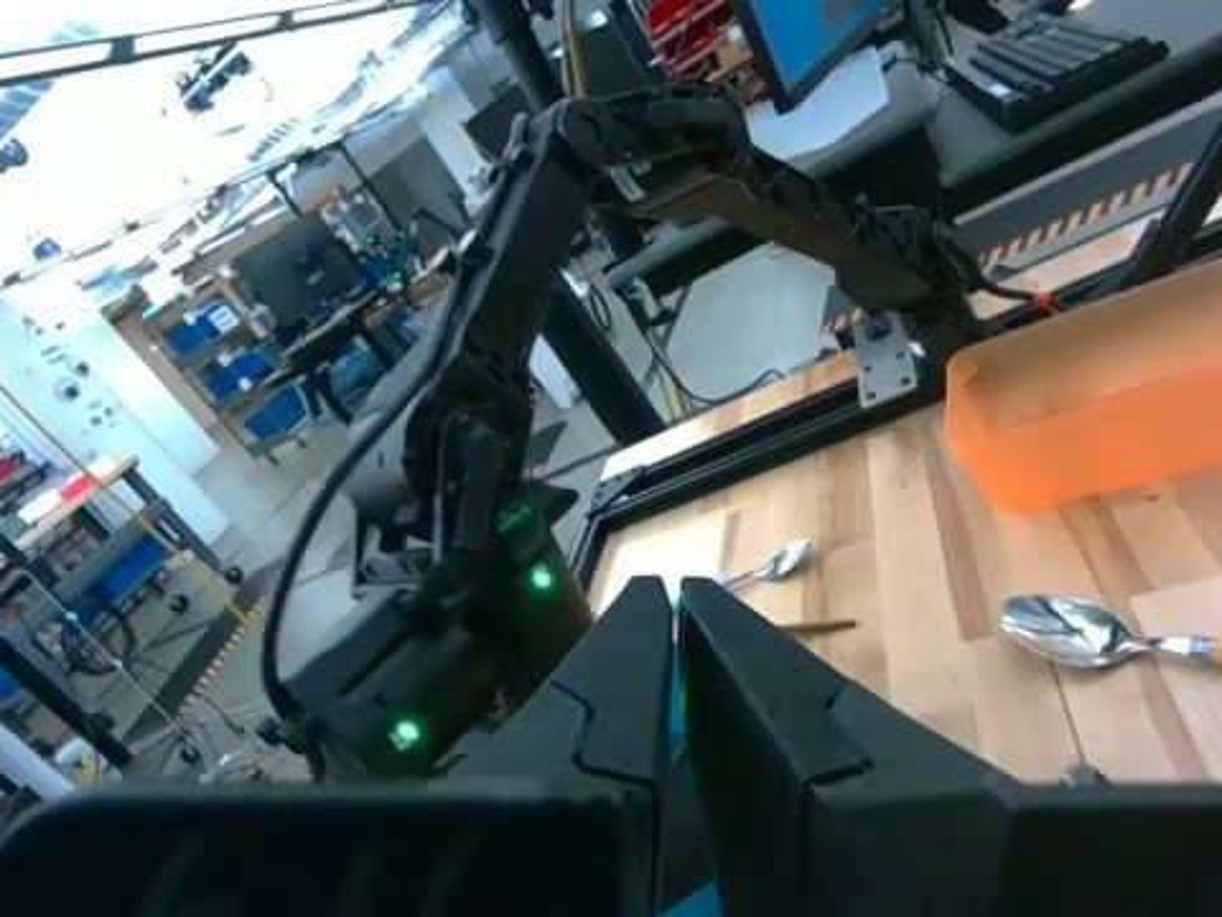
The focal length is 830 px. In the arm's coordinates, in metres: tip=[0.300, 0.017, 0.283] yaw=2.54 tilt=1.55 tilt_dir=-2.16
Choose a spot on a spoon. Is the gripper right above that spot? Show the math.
Spoon: pixel (1075, 632)
Going straight down, the gripper lands: below the image
Error right in the image ≈ 0.110 m
Error up in the image ≈ 0.261 m
Image right, in the arm's axes = (cos(yaw), sin(yaw)) = (cos(2.54), sin(2.54)) = (-0.824, 0.566)
Image up, in the arm's axes = (-sin(yaw), cos(yaw)) = (-0.566, -0.824)
Move = error right * image right + error up * image up = 0.110 * (-0.824, 0.566) + 0.261 * (-0.566, -0.824) = (-0.238, -0.153) m
Target = tip + move = (0.300, 0.017) + (-0.238, -0.153) = (0.062, -0.136) m
Length of the move = sqrt((-0.238)^2 + (-0.153)^2) = 0.283 m
Lined up (within 0.02 m)? 0.283 >= 0.02, so no
